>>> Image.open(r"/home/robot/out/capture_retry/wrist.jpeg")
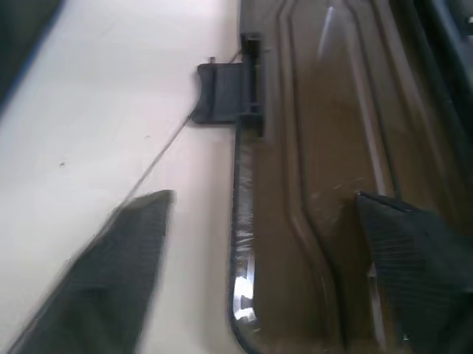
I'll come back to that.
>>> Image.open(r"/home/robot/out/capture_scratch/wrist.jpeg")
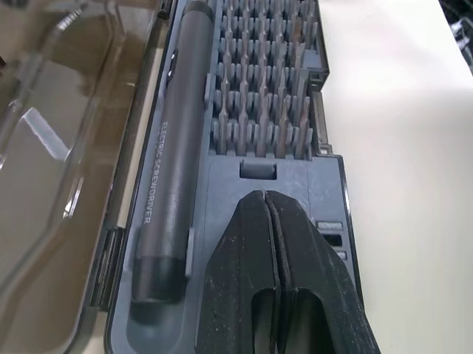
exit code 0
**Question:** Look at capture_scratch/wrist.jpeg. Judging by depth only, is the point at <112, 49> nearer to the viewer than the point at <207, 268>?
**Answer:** No

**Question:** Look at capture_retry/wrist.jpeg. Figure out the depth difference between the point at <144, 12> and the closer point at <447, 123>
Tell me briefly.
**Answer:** 50 mm more distance.

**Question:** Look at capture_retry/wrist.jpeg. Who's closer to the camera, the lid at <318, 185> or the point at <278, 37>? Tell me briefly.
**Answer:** That would be the lid at <318, 185>.

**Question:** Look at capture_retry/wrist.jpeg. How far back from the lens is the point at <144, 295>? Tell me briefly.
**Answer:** Around 80 mm.

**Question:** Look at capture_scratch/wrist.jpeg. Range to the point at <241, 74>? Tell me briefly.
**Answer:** 134 mm from the camera.

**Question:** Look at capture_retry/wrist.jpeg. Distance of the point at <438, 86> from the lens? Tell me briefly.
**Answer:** Estimated at 116 mm.

